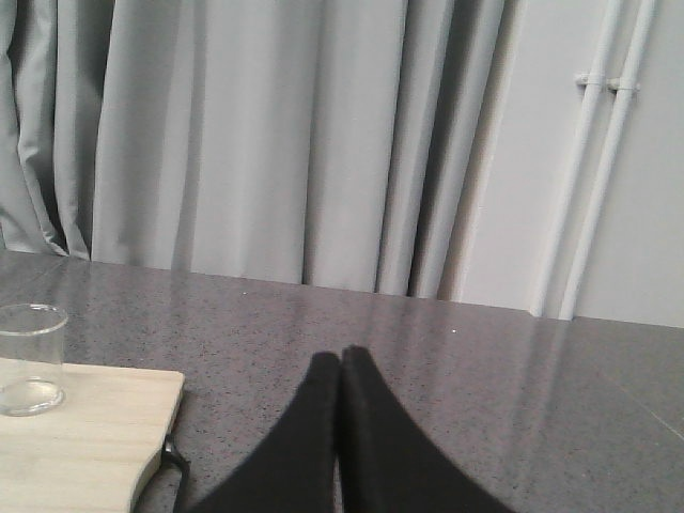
The z-distance from the camera to the spot at pixel column 39, row 47 is 64.6 cm.
Comparing the spot at pixel column 452, row 219 with the spot at pixel column 376, row 353, the nearer to the camera is the spot at pixel column 376, row 353.
In this image, the depth of the spot at pixel column 196, row 239 is roughly 77.5 cm.
The spot at pixel column 304, row 463 has a depth from the camera of 7.3 cm.
